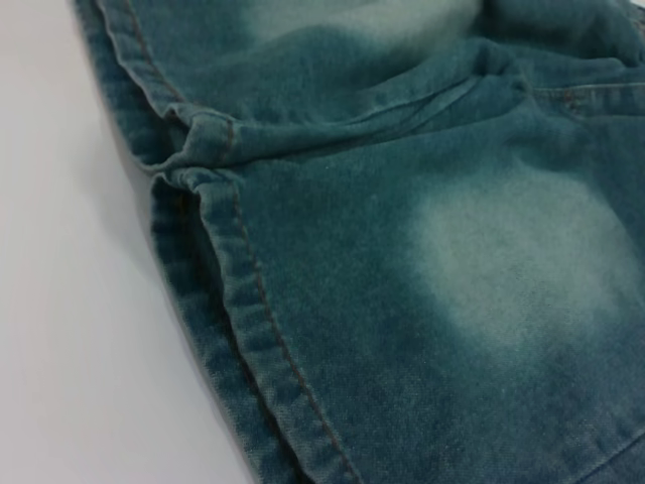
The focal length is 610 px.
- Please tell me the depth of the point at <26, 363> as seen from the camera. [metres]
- 0.183 metres
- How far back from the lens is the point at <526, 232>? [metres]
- 0.310 metres
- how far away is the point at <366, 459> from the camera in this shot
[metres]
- 0.203 metres
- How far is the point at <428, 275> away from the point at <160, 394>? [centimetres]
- 12.4 centimetres
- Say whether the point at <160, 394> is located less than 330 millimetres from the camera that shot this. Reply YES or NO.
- YES
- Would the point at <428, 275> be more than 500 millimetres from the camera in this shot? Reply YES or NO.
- NO
